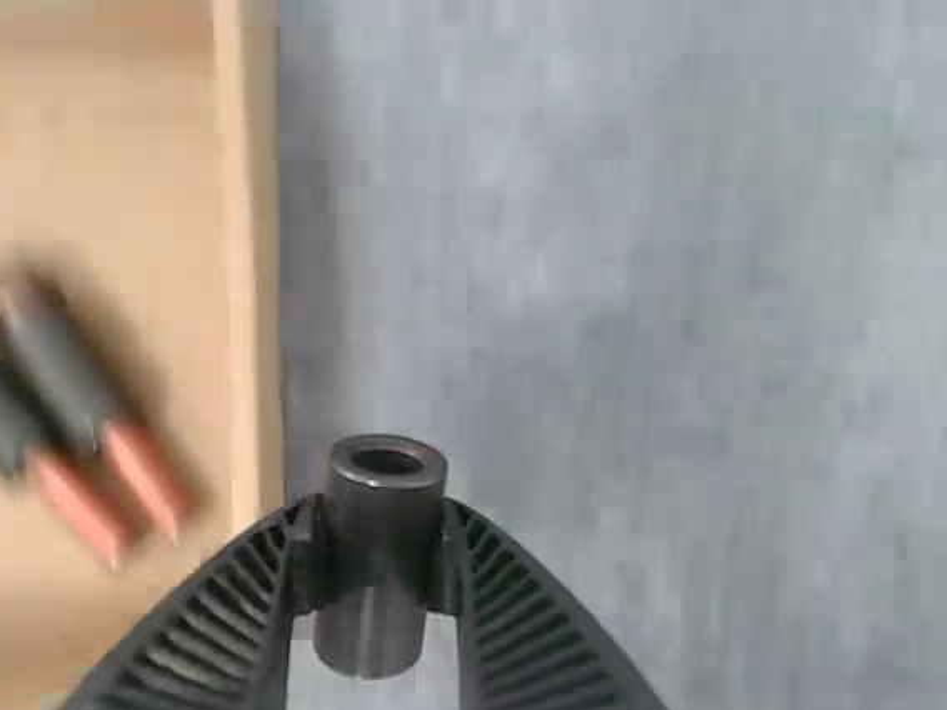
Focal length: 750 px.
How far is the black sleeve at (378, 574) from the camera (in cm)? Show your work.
Physical size ~ 4.0 cm
Endpoints: (370, 679), (389, 435)
Size in the image = sqrt((389 - 370)**2 + (679 - 435)**2) = 245 px
Depth = focal length * physical size / size in the image = 750 * 4.0 / 245 = 12.2 cm
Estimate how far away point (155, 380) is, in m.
0.19
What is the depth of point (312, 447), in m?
0.19
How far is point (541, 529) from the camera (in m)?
0.18
